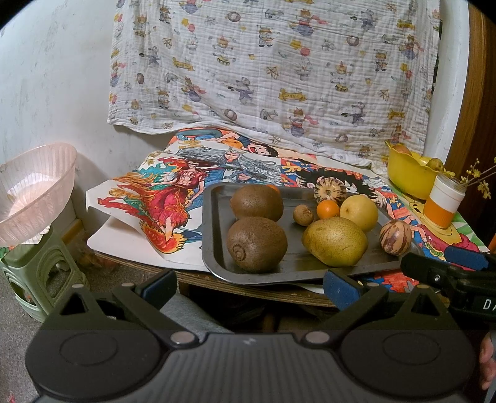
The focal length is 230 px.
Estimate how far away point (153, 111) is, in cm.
59.2
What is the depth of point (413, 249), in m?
0.275
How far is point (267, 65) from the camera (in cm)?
49.1
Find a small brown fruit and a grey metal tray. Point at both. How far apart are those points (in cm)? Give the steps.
Small brown fruit: at (302, 214), depth ≈ 30.1 cm
Grey metal tray: at (298, 265), depth ≈ 24.1 cm
Offset in the image plane ≈ 5.7 cm
Depth offset = 30.1 - 24.1 = 6.0 cm
Distance = √(offset in the image plane² + depth offset²) = √(5.7² + 6.0²) = 8.3 cm
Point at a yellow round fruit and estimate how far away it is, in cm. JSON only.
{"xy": [359, 209], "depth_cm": 28.5}
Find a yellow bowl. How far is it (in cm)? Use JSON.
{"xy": [409, 174], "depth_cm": 45.5}
